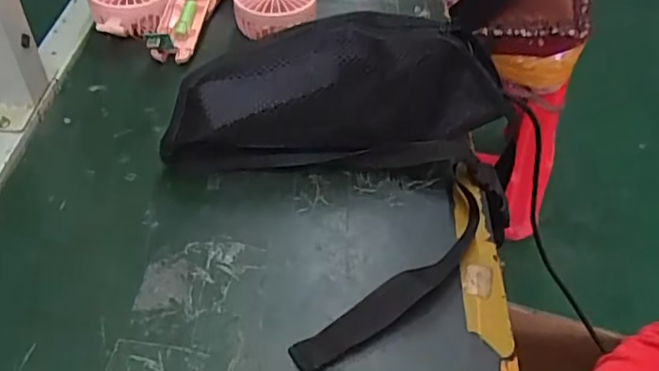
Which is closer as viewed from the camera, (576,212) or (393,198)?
(393,198)

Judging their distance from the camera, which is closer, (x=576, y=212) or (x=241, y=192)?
(x=241, y=192)

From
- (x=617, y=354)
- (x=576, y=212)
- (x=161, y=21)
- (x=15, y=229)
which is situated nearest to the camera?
(x=617, y=354)

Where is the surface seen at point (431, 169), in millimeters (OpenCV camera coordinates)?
(82, -12, 475)

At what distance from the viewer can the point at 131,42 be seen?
0.573m

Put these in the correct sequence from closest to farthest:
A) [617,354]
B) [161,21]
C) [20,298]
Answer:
[617,354] → [20,298] → [161,21]

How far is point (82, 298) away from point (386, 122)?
0.874 feet

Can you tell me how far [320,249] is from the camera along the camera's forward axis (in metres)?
0.428

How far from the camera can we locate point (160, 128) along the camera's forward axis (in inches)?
20.17

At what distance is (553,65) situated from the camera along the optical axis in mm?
1054

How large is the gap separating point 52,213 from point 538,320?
670 millimetres

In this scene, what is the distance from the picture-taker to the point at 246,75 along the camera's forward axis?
0.443 m

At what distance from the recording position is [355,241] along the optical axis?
437 millimetres

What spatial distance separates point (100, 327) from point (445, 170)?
0.288 meters

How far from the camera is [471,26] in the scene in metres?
1.046

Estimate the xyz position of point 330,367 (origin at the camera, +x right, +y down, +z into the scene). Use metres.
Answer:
(0.000, 0.115, 0.360)

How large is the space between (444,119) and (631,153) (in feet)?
4.456

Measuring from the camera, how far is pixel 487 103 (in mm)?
482

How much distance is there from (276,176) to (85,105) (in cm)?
20.5

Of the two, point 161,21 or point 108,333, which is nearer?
point 108,333

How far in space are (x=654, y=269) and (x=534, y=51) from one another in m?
0.592

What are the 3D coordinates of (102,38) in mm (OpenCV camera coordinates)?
(-235, -152, 578)

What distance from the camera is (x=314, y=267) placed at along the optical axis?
41.7 cm
